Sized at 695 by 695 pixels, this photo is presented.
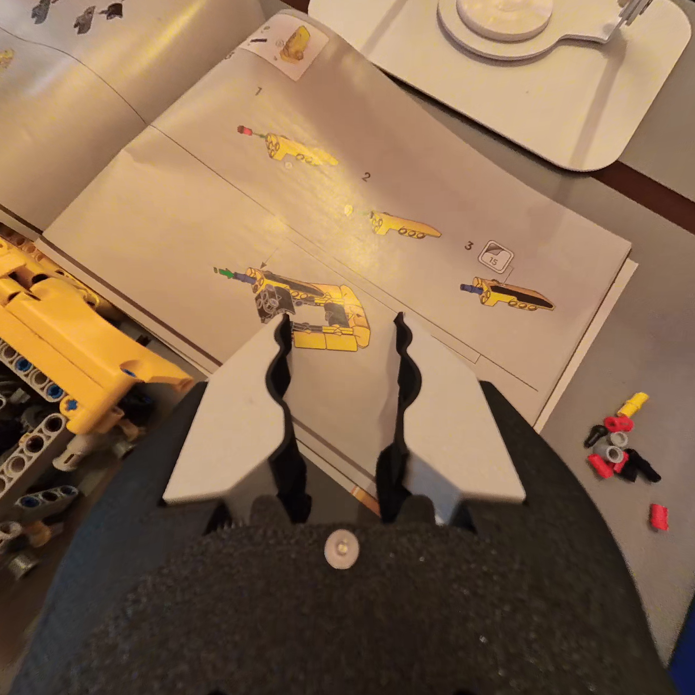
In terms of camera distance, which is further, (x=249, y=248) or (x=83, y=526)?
(x=249, y=248)

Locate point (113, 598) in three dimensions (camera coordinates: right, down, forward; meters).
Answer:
(-0.038, 0.040, 0.047)

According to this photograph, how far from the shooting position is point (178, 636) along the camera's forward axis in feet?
0.133

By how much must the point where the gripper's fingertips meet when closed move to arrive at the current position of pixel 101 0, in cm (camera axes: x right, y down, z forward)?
(-14.3, -18.8, 1.8)

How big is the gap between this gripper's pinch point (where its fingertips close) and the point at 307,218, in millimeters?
61

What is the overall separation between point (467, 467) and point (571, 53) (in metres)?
0.280

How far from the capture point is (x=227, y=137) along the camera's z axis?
16.1 centimetres

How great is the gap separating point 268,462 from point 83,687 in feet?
0.125

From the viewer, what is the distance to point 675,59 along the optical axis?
0.626 ft

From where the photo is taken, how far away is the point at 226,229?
0.157 meters

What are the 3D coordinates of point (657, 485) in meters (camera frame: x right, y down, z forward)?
(0.146, 0.065, 0.138)

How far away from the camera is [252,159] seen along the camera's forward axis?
16.2 centimetres

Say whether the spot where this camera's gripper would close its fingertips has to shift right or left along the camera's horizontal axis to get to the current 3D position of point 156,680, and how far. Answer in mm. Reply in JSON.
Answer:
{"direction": "left", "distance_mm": 23}

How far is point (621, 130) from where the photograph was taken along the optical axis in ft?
0.586

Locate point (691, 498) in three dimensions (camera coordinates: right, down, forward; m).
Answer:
(0.161, 0.071, 0.137)

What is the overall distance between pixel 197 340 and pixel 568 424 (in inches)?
7.47

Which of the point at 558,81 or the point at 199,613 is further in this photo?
the point at 558,81

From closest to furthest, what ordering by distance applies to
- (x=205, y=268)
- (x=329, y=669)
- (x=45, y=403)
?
(x=329, y=669), (x=45, y=403), (x=205, y=268)

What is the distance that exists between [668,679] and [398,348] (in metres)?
0.107

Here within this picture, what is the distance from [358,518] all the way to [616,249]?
0.200m

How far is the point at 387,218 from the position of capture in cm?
16.4

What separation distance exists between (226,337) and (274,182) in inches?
3.55

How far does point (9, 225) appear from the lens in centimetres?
14.6

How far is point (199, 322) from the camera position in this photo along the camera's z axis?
149mm

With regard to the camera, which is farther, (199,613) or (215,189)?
(215,189)

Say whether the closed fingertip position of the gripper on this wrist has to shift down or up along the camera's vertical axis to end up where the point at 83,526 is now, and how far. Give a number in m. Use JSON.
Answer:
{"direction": "down", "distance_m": 0.050}

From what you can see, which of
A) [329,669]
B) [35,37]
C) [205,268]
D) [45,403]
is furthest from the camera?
[35,37]
